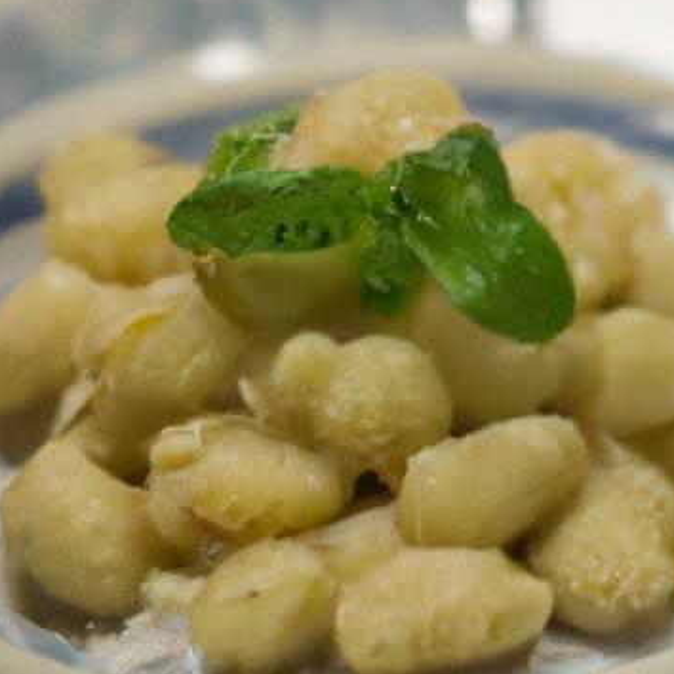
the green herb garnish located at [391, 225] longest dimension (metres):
0.054
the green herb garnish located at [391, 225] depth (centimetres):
57.3
